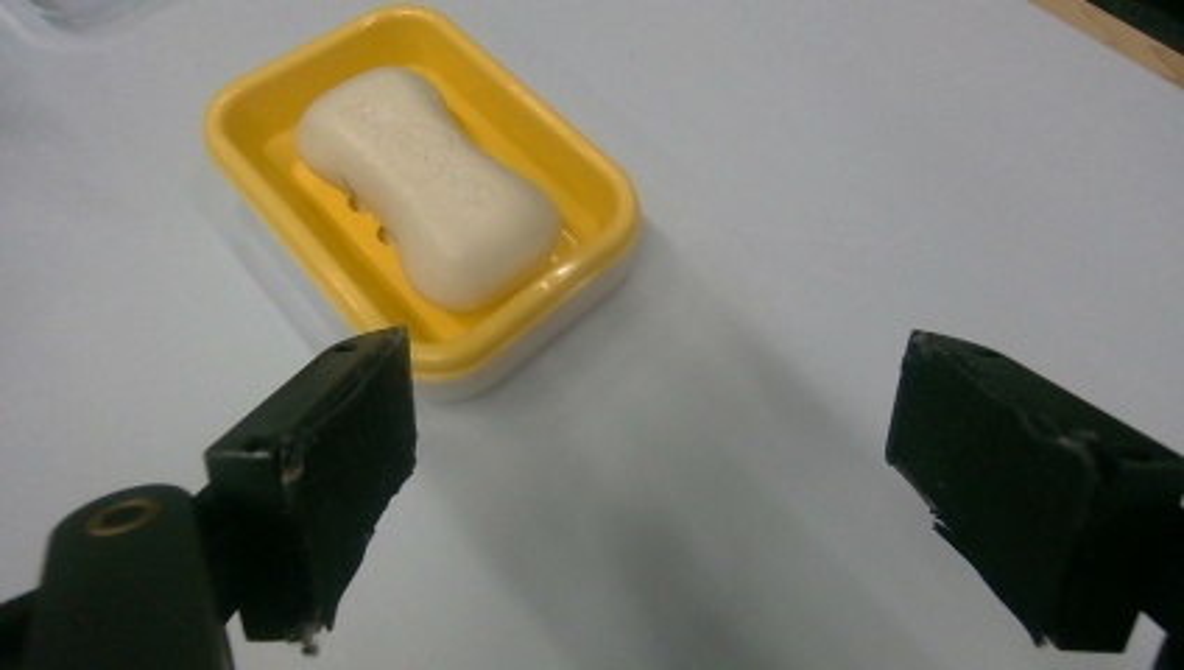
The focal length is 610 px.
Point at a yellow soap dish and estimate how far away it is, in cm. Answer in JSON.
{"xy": [470, 344], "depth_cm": 16.5}
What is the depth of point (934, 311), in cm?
22.3
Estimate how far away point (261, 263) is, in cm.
21.2
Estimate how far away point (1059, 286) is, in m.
0.23
